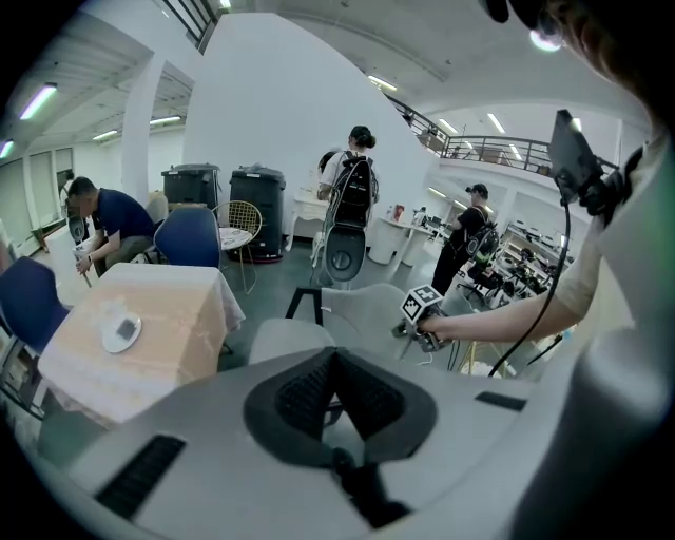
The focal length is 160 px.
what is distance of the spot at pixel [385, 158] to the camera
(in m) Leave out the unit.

2.182

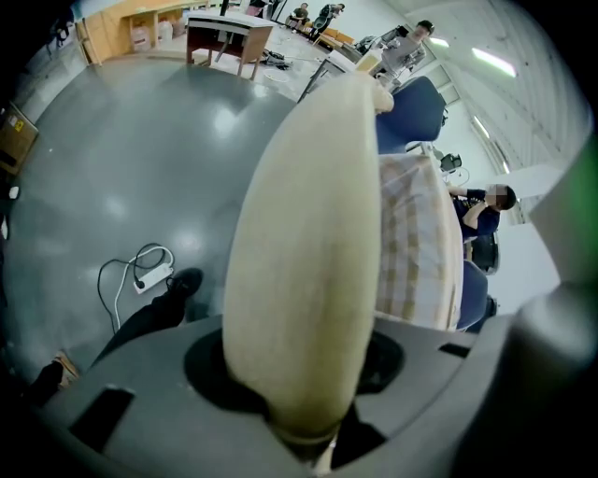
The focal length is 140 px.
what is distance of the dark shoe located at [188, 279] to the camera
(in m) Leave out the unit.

0.509

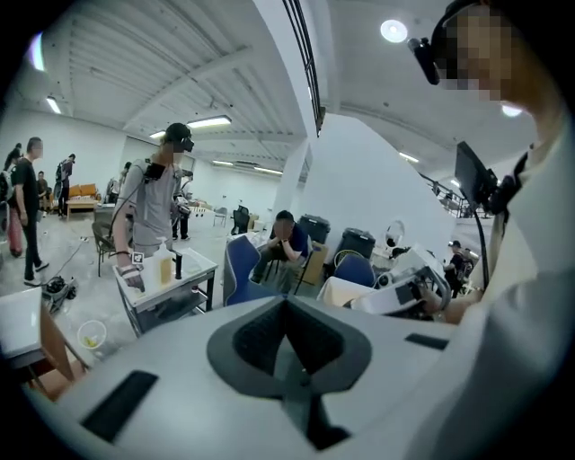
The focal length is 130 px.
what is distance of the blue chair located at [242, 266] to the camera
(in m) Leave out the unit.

0.831

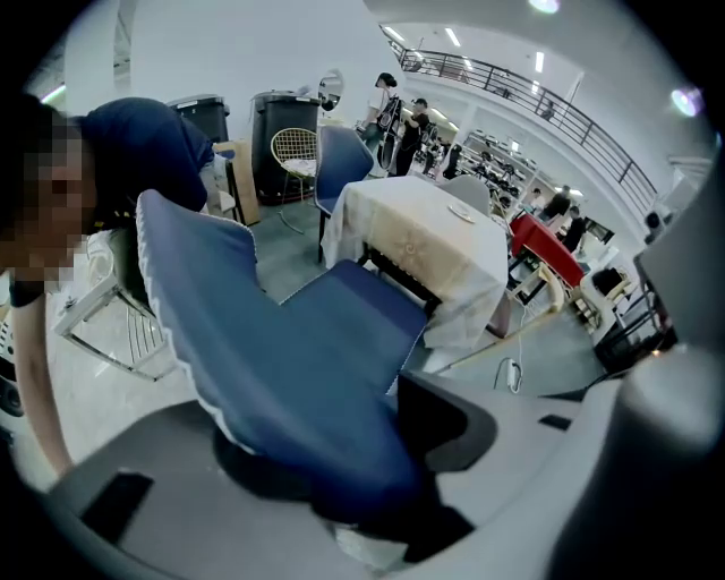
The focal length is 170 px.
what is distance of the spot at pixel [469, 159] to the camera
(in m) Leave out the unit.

3.281

